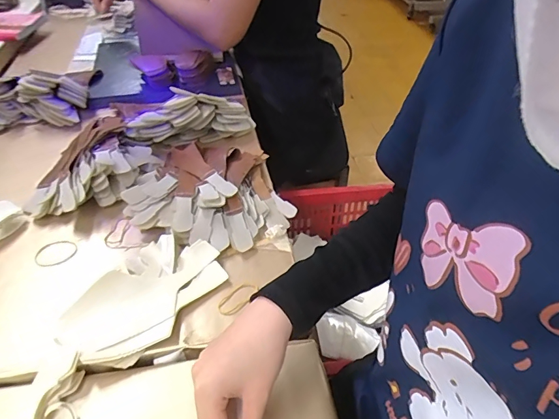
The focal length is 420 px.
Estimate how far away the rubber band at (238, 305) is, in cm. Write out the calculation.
Endpoints: (220, 313), (254, 285)
True span ~ 5.3 cm
Span in pixels = sqrt((254 - 220)**2 + (313 - 285)**2) = 44 px
Depth = focal length * true span / span in pixels = 420 * 5.3 / 44 = 50.6 cm
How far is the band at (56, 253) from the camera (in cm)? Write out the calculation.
Endpoints: (34, 259), (78, 248)
True span ~ 5.9 cm
Span in pixels = sqrt((78 - 34)**2 + (259 - 248)**2) = 45 px
Depth = focal length * true span / span in pixels = 420 * 5.9 / 45 = 55.1 cm
